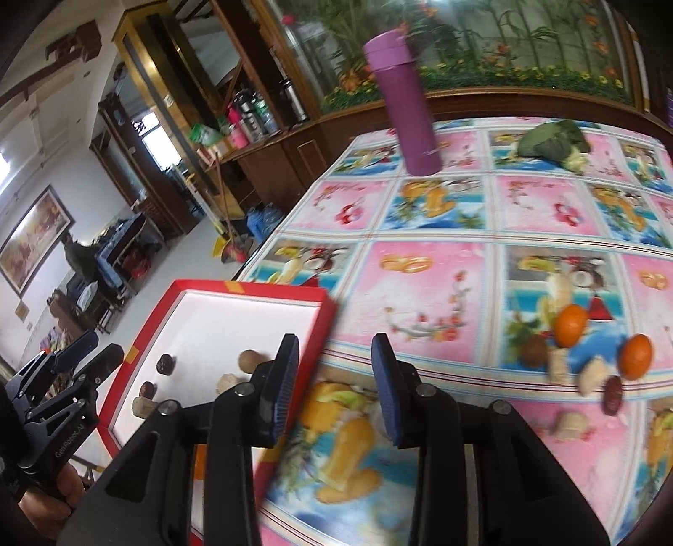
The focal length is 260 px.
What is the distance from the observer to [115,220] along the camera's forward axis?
3.373m

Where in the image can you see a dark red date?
(613, 395)

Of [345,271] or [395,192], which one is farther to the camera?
[395,192]

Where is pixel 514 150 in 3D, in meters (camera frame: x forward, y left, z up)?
(0.315, -0.302, 0.211)

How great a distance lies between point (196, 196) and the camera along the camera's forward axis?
2006mm

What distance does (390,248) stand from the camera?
276 mm

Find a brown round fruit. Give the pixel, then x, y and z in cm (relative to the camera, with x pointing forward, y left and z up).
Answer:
(533,352), at (14.0, -14.5, -5.5)

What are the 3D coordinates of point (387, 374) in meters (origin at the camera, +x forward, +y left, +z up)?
(0.090, -0.020, -0.036)

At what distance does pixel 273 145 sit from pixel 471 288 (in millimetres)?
1410

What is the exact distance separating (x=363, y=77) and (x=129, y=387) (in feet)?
4.715

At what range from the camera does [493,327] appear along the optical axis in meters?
0.170

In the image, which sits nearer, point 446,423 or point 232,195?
point 446,423

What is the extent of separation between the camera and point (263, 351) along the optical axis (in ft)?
0.764

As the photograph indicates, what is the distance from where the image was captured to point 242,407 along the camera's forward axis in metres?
0.069

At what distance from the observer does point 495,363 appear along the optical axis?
0.151 m

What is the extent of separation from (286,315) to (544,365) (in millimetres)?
234

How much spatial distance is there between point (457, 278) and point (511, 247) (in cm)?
7.0

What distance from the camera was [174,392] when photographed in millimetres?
225

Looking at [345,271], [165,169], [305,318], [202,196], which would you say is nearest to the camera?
[305,318]
